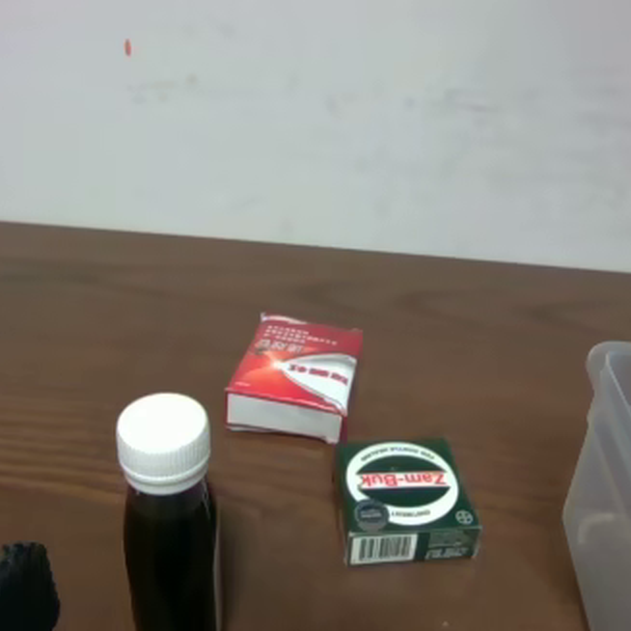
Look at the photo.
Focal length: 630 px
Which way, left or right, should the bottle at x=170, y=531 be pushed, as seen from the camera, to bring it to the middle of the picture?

right

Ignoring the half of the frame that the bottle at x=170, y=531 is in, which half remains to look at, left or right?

right

